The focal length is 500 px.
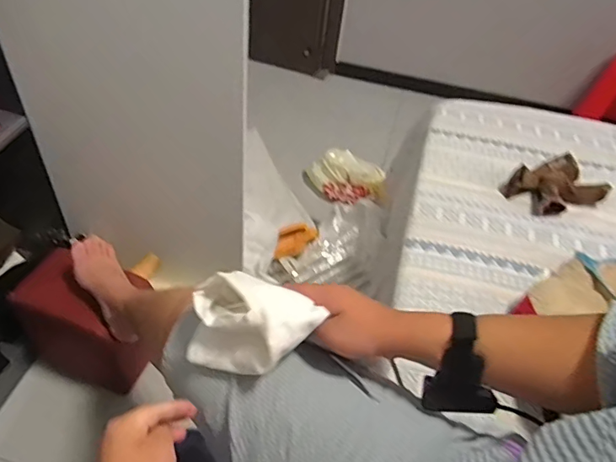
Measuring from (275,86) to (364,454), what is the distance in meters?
2.233

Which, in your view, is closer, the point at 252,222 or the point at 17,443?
the point at 17,443

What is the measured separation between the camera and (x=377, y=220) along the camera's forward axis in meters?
1.403

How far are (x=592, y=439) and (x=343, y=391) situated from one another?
266 millimetres

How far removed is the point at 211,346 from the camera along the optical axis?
0.520 meters

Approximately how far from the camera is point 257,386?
20.18 inches

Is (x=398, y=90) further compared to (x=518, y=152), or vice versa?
(x=398, y=90)

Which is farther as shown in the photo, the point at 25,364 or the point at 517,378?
the point at 25,364

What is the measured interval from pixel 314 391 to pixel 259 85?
7.104 ft

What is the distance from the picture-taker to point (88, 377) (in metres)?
1.143

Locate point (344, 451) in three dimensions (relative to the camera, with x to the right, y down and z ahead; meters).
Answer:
(0.035, 0.212, 0.479)

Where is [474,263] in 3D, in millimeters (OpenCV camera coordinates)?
(289, 56, 876)

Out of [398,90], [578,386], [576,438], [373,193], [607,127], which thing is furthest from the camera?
[398,90]

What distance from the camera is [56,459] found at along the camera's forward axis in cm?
101.8

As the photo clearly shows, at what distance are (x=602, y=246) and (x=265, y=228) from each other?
75.2 centimetres

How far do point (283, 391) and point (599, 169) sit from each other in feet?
3.191

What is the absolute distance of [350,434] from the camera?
486 mm

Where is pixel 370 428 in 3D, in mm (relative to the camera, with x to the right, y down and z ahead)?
(61, 193, 488)

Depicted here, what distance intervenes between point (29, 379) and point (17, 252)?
0.332m

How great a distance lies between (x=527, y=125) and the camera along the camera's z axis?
1227 millimetres

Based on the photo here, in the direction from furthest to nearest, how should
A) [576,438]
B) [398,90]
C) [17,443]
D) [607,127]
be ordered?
[398,90] → [607,127] → [17,443] → [576,438]

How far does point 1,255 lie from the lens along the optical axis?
126.1 cm

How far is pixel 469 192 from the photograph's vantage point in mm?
1017
